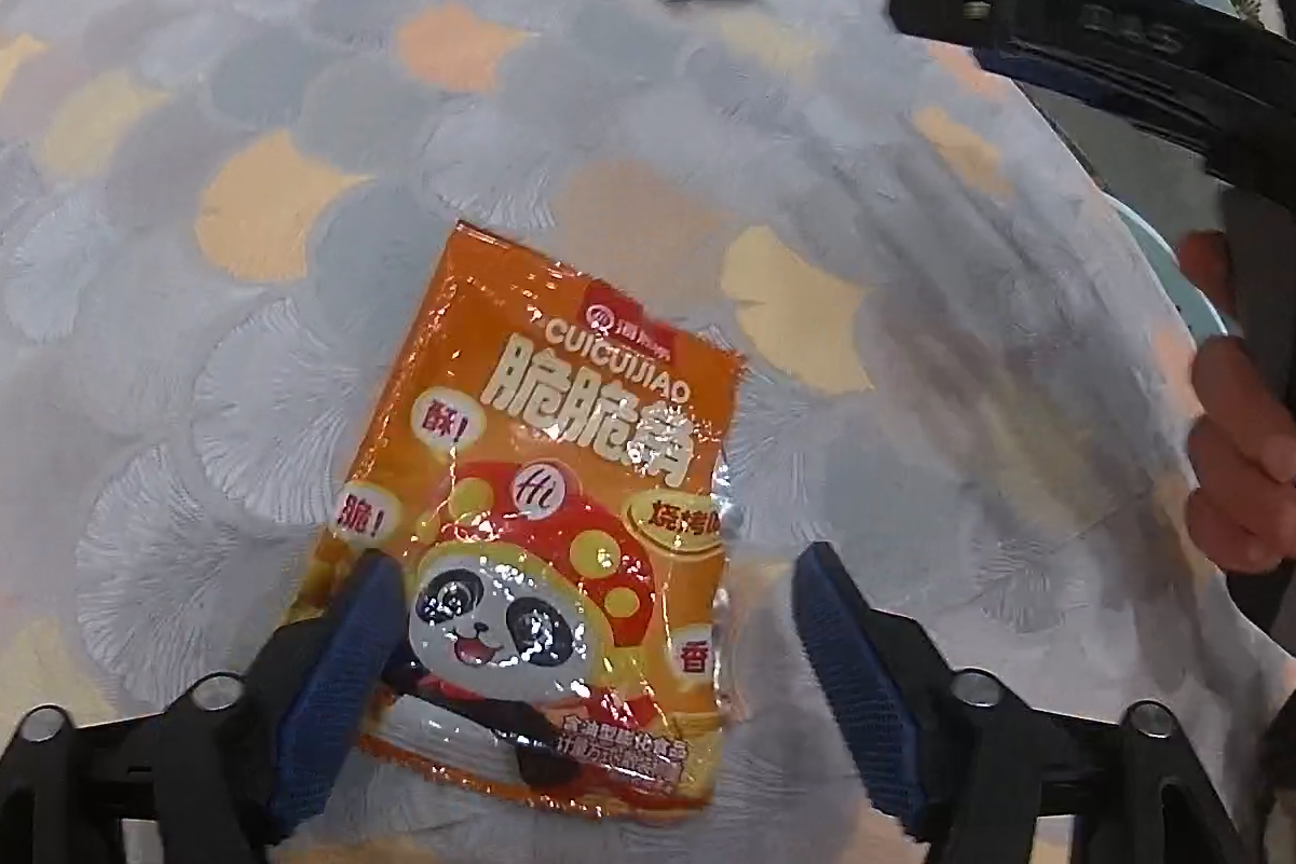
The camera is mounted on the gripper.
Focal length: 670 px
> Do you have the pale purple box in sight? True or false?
false
> Determine whether the snack bag at pixel (543,530) is wider than 16 centimetres. True or false?
false
